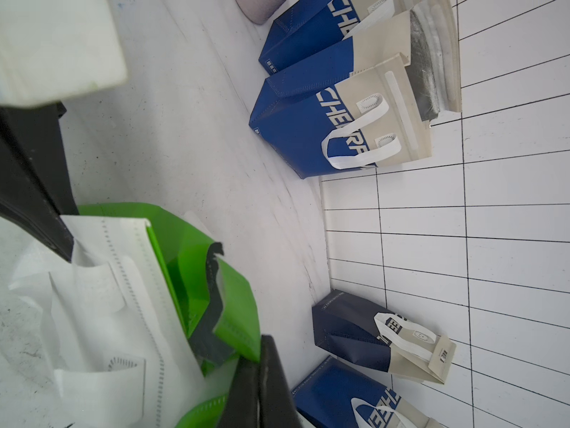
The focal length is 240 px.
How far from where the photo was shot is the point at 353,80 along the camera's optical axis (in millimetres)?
346

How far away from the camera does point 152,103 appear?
330 mm

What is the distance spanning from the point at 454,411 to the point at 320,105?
2.261ft

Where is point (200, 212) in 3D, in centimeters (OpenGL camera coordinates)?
(-14.4, 0.2, -38.8)

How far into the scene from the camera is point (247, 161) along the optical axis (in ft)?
1.531

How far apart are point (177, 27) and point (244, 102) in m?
0.152

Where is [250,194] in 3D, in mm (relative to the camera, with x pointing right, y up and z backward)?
(-72, 35, -472)

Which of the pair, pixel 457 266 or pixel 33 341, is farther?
pixel 457 266

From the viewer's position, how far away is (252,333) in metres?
0.085

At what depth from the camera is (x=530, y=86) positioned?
43.8 centimetres

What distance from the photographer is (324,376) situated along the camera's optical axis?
60.0cm

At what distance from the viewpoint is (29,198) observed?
0.098 meters

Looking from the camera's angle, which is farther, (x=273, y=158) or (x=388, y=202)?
(x=388, y=202)

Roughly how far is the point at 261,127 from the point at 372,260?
1.394ft

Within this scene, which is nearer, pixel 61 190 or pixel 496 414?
pixel 61 190

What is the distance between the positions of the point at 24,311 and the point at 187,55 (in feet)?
1.278

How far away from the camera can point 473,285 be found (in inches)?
20.73
